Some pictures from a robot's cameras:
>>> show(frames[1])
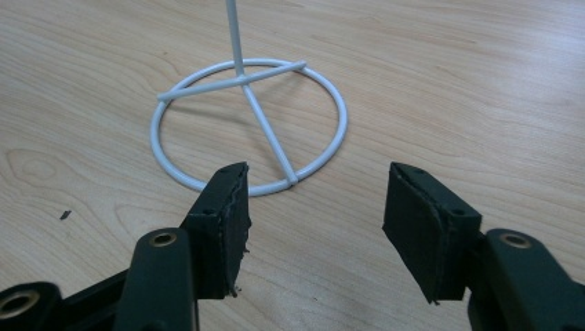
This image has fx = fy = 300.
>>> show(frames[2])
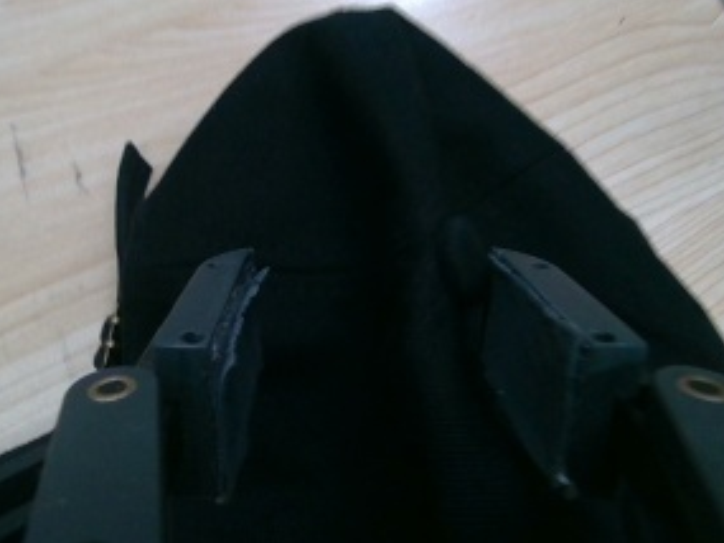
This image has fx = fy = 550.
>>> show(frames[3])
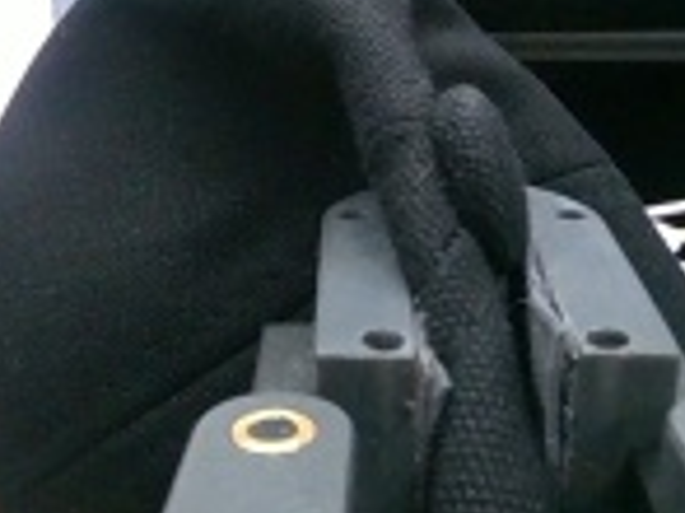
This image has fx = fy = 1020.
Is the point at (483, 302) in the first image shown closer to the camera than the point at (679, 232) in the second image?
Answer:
yes
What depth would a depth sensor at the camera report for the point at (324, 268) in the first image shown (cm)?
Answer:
14.5
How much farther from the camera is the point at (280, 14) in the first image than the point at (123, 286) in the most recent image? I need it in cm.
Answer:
16.1
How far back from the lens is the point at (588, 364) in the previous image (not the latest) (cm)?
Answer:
7.4
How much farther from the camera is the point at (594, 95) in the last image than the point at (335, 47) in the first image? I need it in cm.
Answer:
116.9
